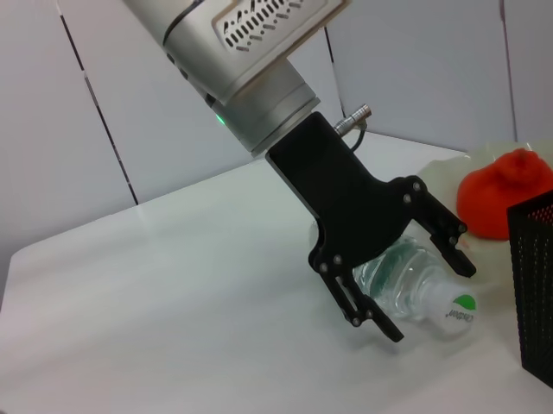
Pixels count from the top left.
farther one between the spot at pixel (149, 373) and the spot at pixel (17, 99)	The spot at pixel (17, 99)
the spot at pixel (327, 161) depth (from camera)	31.4 cm
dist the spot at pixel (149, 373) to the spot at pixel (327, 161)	23.4 cm
